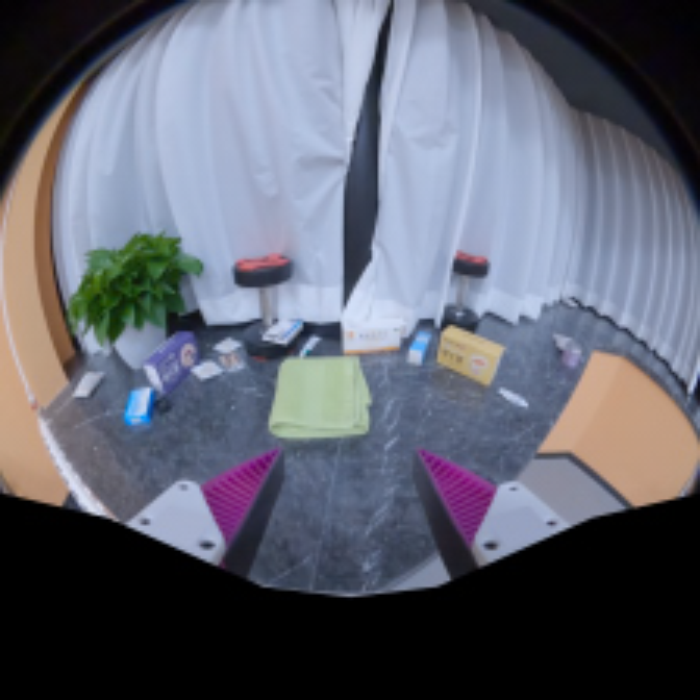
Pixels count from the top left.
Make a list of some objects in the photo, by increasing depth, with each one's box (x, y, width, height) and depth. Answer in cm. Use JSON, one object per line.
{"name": "blue box", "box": [125, 388, 31, 37], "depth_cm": 49.4}
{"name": "green folded towel", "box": [269, 356, 103, 82], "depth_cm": 56.0}
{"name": "purple box", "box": [144, 331, 56, 66], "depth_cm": 63.0}
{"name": "yellow box", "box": [438, 325, 68, 59], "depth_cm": 65.8}
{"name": "white packet", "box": [191, 359, 31, 22], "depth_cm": 68.5}
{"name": "blue box", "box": [409, 331, 22, 35], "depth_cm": 75.8}
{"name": "white orange box", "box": [344, 319, 59, 34], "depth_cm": 77.7}
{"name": "white packet", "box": [212, 338, 29, 15], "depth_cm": 80.5}

